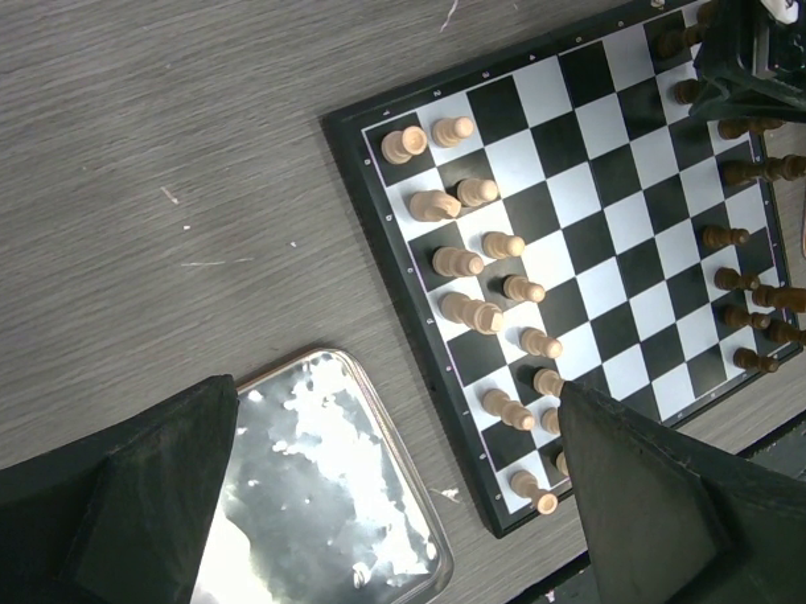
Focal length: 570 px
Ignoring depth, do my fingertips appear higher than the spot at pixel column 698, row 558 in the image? Yes.
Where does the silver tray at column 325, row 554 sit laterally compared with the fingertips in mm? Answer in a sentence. The TCP must translate sideways to align with the silver tray at column 325, row 554, by 45 mm to the left.
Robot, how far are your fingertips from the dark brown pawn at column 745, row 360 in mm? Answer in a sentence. The gap between the jaw tips and the dark brown pawn at column 745, row 360 is about 359 mm.
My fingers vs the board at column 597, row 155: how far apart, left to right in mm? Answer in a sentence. With respect to the gripper tips, the lateral displacement of the board at column 597, row 155 is 123 mm to the right.
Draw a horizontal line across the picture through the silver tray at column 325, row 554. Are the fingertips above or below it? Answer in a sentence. The fingertips appear above the silver tray at column 325, row 554 in the picture.
